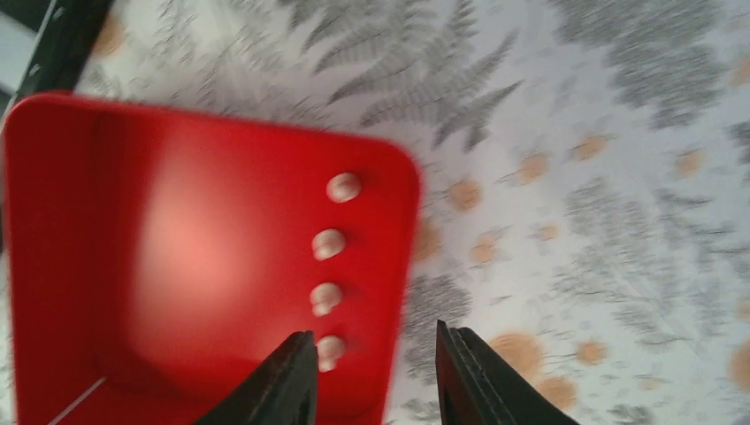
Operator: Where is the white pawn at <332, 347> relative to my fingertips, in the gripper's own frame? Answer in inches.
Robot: 1.3 inches to the left, 4.2 inches down, 4.3 inches forward
